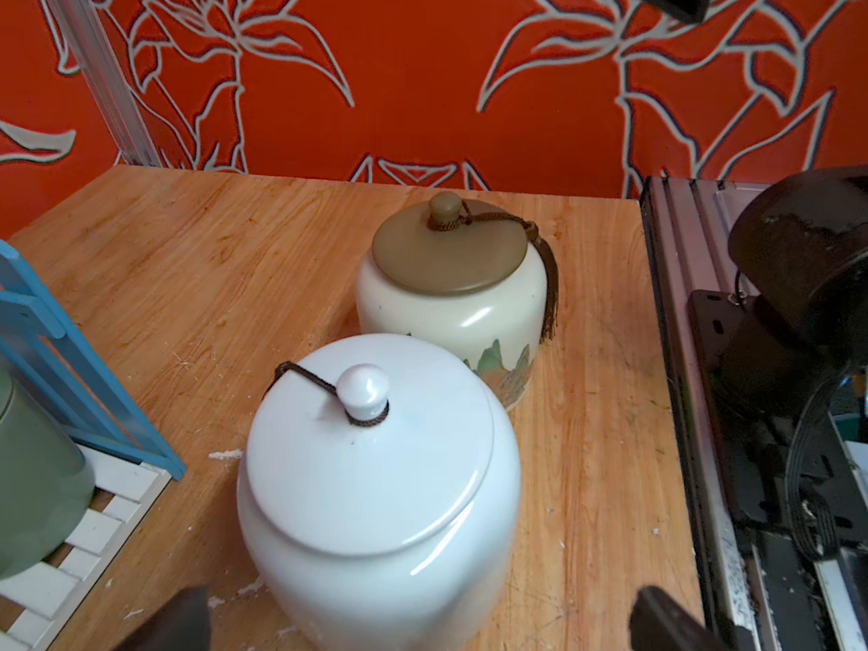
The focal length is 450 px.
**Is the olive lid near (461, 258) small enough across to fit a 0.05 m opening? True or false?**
false

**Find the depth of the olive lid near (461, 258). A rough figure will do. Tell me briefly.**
In this image, the depth of the olive lid near (461, 258) is roughly 26 cm.

